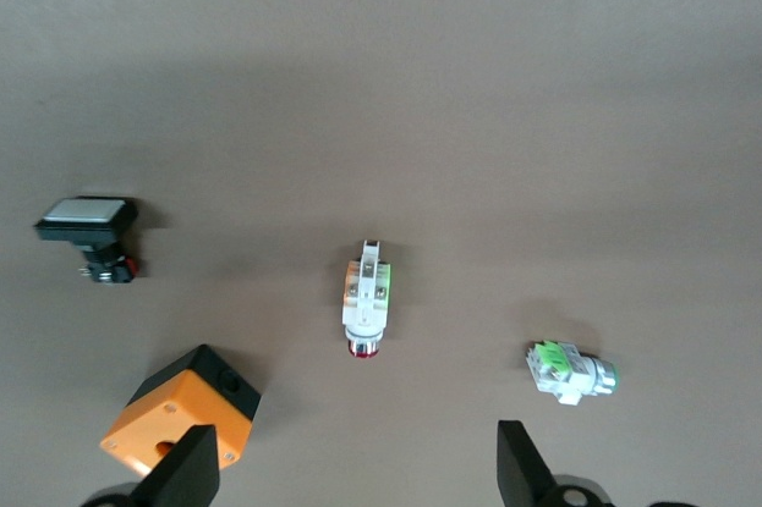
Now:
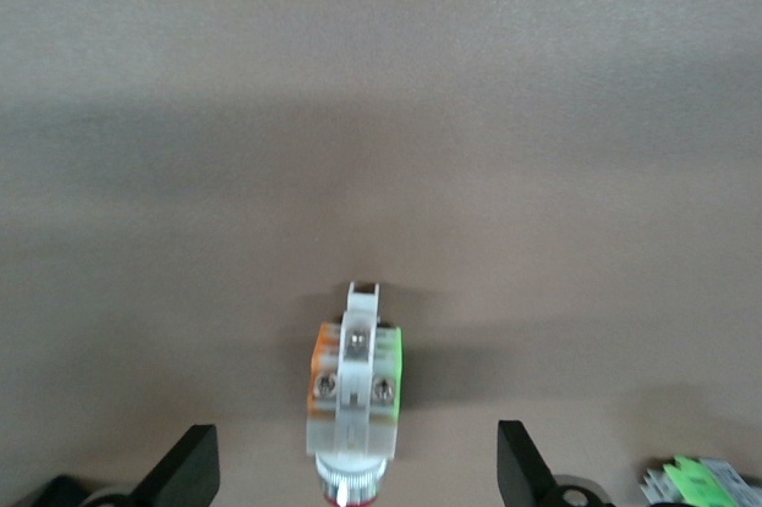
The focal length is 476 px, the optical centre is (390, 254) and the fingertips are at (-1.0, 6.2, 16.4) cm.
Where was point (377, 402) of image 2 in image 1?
[377, 297]
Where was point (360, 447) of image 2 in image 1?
[369, 322]
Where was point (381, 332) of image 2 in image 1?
[380, 266]
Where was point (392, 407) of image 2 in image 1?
[384, 300]
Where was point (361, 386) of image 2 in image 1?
[370, 289]
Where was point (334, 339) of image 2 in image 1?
[356, 268]
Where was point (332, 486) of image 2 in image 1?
[353, 344]
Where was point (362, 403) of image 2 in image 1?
[370, 298]
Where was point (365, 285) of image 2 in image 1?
[372, 241]
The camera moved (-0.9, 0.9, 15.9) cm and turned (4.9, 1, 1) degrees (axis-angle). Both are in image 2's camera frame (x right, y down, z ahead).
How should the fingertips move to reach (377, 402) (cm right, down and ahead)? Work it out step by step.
Same point in image 1: (377, 297)
Lens distortion: small
With the camera's turn undone = (377, 297) rotated by (-4.9, -1, -1) degrees = (370, 339)
Disparity in y = 339 - 402 = -63 px
Pixels from centre = 339 - 254 = 85 px
Depth = (focal length * move down - pixels from centre * move ahead) / disparity = (476 * 0.9 - 85 * 15.9) / (-63) = (428.4 - 1351.5) / (-63) = -923.1 / (-63) = 14.7 cm
Right of the camera = (x - centre x) * depth / focal length = (377 - 390) * 14.7 / 476 = -0.4 cm
Down from the camera = (y - centre y) * depth / focal length = (402 - 254) * 14.7 / 476 = 4.6 cm
From the fingertips = (right, down, depth) - fingertips = (-0.4, 4.6, 14.7) - (-1.0, 6.2, 16.4) = (0.6, -1.6, -1.7) cm
If I closed now, would that point be between the fingertips? no
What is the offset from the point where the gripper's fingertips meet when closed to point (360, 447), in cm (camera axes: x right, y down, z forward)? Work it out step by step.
Same point in image 1: (369, 322)
Lens distortion: small
With the camera's turn undone = (369, 322) rotated by (-4.9, -1, -1) degrees = (362, 365)
Disparity in y = 365 - 447 = -82 px
Pixels from centre = 365 - 254 = 111 px
Depth = (focal length * move down - pixels from centre * move ahead) / disparity = (476 * 0.9 - 111 * 15.9) / (-82) = (428.4 - 1764.9) / (-82) = -1336.5 / (-82) = 16.3 cm
Right of the camera = (x - centre x) * depth / focal length = (360 - 390) * 16.3 / 476 = -1.0 cm
Down from the camera = (y - centre y) * depth / focal length = (447 - 254) * 16.3 / 476 = 6.6 cm
From the fingertips = (right, down, depth) - fingertips = (-1.0, 6.6, 16.3) - (-1.0, 6.2, 16.4) = (0.0, 0.4, -0.1) cm
If I closed now, would that point be between the fingertips? yes
